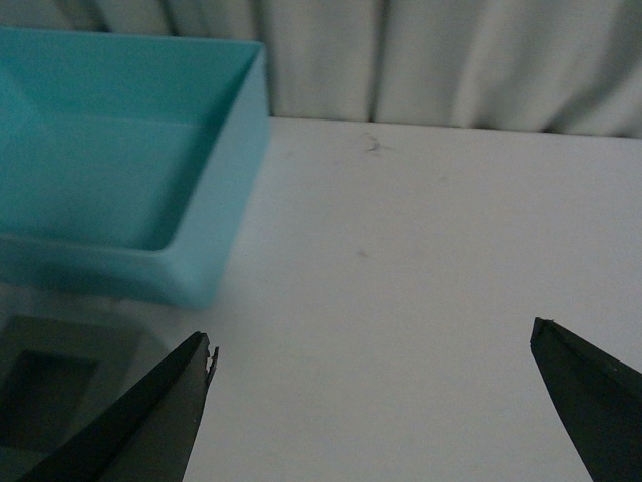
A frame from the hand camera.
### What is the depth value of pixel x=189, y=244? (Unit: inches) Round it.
~11 in

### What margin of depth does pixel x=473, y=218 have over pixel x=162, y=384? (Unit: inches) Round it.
~12 in

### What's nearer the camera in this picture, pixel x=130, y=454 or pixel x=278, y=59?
Pixel x=130, y=454

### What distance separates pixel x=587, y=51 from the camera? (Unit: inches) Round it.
~14 in

